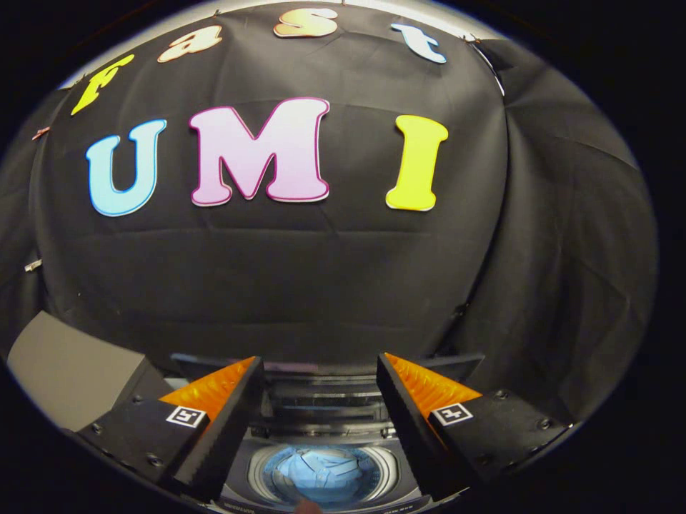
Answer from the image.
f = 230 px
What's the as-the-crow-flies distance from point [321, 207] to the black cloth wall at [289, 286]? Approximately 279 mm
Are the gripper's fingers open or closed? The gripper's fingers are open, with a gap between them.
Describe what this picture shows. A wide fisheye view shows colourful letters spelling "Fast UMI" on a black cloth, with a gripper's two orange and black fingers at the bottom.
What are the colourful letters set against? They are set against a black cloth backdrop with creases in it.
